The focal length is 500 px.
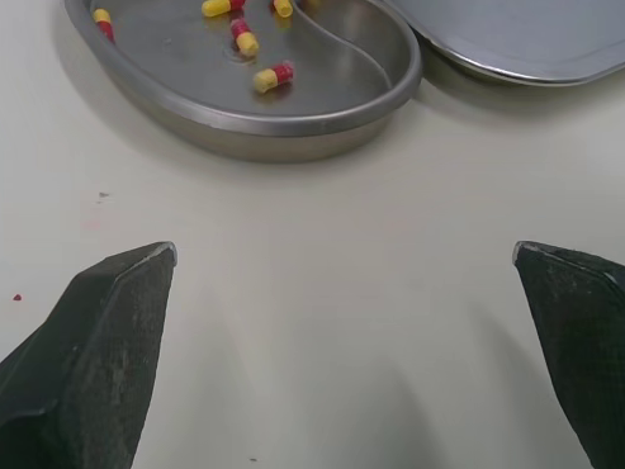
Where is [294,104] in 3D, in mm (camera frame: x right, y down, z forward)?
(-7, -54, 205)

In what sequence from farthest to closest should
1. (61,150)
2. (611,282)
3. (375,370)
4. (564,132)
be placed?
(564,132)
(61,150)
(375,370)
(611,282)

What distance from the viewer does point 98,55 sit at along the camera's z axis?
177mm

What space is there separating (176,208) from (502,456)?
4.75 inches

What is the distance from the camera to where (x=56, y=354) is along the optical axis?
6.2cm

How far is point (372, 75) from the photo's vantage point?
0.216 metres

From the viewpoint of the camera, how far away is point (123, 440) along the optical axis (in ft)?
0.244

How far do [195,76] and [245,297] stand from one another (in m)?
0.109

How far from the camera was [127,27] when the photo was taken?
0.225m

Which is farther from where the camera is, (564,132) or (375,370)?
(564,132)

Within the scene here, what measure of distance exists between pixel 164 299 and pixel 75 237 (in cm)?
7.3

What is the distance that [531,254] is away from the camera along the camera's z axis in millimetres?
97

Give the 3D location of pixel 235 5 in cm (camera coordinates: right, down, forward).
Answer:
(-3.8, -11.3, 24.0)

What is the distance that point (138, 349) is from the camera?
8.2cm

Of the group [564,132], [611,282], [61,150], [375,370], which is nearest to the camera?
[611,282]

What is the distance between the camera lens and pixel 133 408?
3.11 inches

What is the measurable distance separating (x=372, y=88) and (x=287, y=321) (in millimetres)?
113

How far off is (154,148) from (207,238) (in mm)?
46

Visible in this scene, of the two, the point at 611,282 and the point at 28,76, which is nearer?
the point at 611,282

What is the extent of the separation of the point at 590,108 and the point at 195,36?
185 millimetres

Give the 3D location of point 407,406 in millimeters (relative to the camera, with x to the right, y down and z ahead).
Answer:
(26, 46, 137)

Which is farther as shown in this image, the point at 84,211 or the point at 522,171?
the point at 522,171

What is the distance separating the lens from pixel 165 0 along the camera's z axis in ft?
0.794
